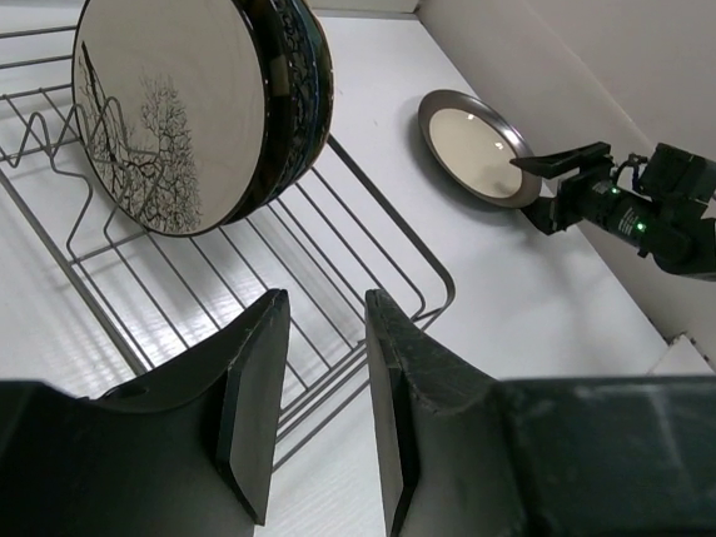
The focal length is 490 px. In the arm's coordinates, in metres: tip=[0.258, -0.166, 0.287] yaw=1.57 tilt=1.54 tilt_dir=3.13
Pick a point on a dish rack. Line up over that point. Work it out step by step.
Dish rack: pixel (331, 242)
Where the gripper would land: (171, 476)
Error right in the picture ≈ 0.119 m
Error up in the picture ≈ 0.245 m
Picture right, in the arm's axes = (cos(yaw), sin(yaw)) = (cos(1.57), sin(1.57)) = (0.001, 1.000)
Picture up, in the arm's axes = (-sin(yaw), cos(yaw)) = (-1.000, 0.001)
Move = error right × picture right + error up × picture up = 0.119 × (0.001, 1.000) + 0.245 × (-1.000, 0.001) = (-0.245, 0.119) m
Target = tip + move = (0.258, -0.166) + (-0.245, 0.119) = (0.013, -0.047) m
Distance to move = √((-0.245)² + 0.119²) = 0.272 m
Lined up before moving (within 0.02 m)? 0.272 ≥ 0.02, so no
